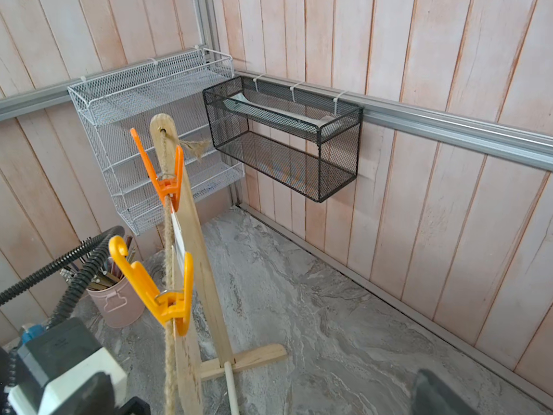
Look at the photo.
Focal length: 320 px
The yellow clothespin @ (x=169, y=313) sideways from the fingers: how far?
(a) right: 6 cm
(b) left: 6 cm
(b)

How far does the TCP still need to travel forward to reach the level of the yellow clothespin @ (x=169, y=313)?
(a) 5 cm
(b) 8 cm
(b)

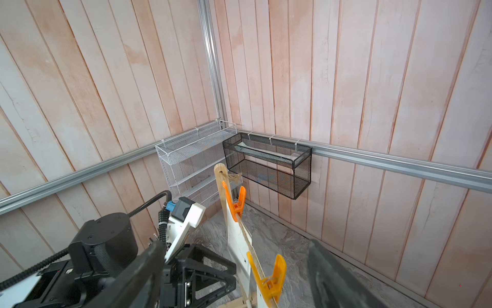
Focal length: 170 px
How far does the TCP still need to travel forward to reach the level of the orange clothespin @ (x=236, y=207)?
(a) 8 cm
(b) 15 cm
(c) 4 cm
(b)

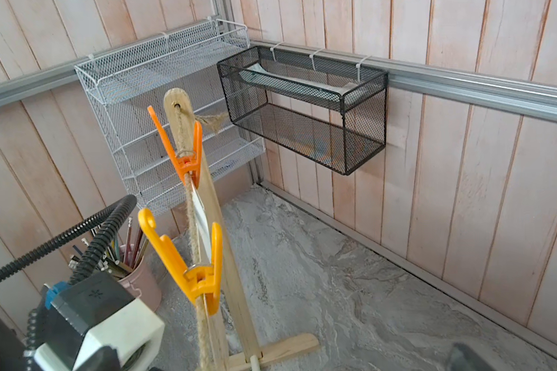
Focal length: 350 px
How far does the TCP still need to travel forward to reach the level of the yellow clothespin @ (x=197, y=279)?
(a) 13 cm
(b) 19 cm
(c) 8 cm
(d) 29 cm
(c)

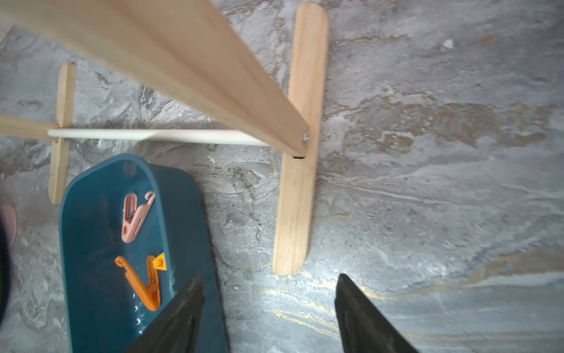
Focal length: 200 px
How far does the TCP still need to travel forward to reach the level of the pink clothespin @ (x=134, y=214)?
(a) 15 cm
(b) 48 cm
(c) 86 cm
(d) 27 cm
(a)

